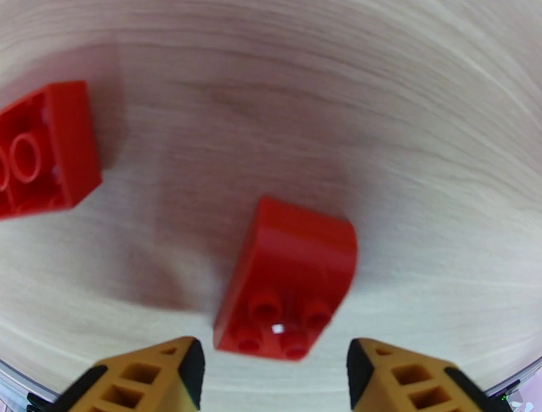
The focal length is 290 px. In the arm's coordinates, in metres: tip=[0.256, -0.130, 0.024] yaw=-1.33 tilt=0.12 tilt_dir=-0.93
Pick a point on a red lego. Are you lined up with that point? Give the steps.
Red lego: at (292, 278)
Where the gripper would land: (280, 351)
Error right in the image ≈ 0.002 m
Error up in the image ≈ 0.033 m
Image right, in the arm's axes = (cos(yaw), sin(yaw)) = (cos(-1.33), sin(-1.33)) = (0.238, -0.971)
Image up, in the arm's axes = (-sin(yaw), cos(yaw)) = (0.971, 0.238)
Move = error right * image right + error up * image up = 0.002 * (0.238, -0.971) + 0.033 * (0.971, 0.238) = (0.033, 0.006) m
Goal = tip + move = (0.256, -0.130) + (0.033, 0.006) = (0.289, -0.124) m
Length of the move = sqrt(0.033^2 + 0.006^2) = 0.034 m
Lined up (within 0.02 m)? 0.034 >= 0.02, so no
